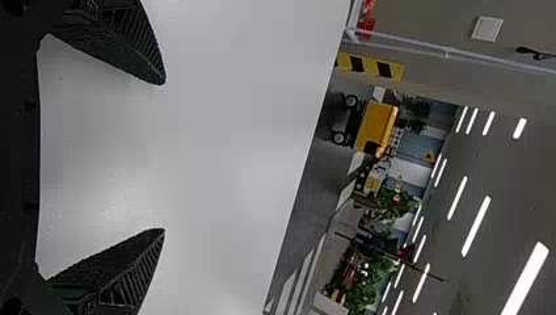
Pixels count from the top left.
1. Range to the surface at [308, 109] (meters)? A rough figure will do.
0.47 m
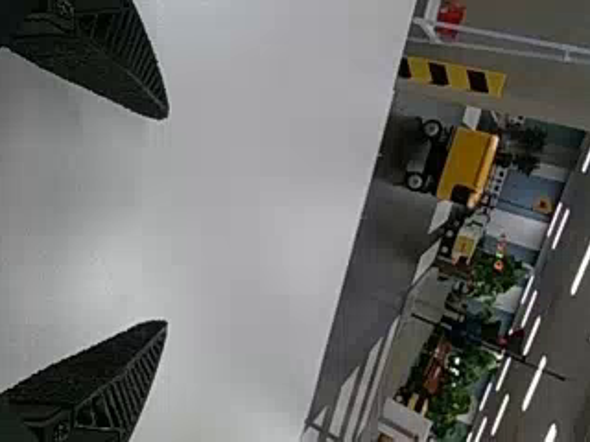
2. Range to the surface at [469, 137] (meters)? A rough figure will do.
3.67 m
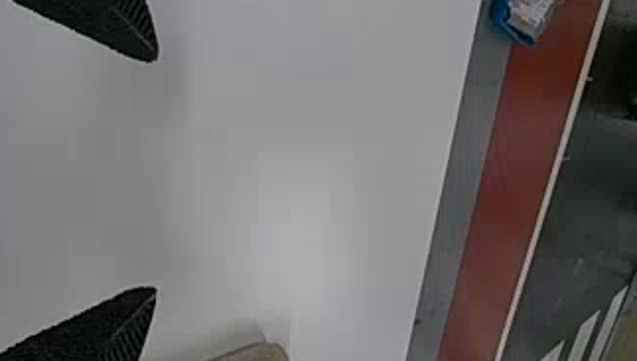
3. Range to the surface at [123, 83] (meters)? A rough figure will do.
0.23 m
